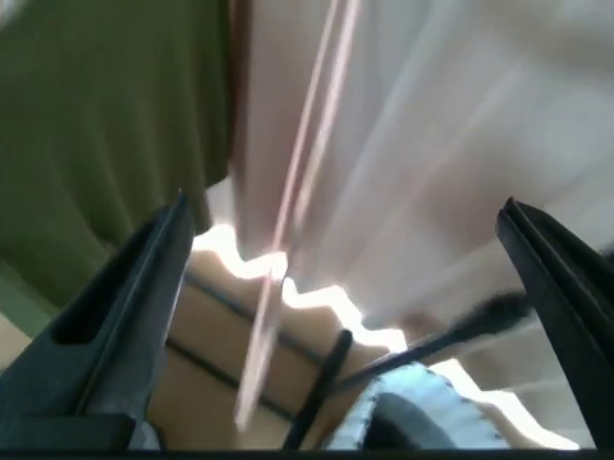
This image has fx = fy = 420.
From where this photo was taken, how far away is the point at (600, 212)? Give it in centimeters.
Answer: Around 46 centimeters.
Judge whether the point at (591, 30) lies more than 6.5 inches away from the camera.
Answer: Yes.
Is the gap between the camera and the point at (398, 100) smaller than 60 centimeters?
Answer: Yes.
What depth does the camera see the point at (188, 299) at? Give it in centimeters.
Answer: Around 98 centimeters.
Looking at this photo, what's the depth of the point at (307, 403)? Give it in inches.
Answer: Around 38 inches.
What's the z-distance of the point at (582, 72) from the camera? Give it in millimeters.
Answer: Around 327 millimeters.
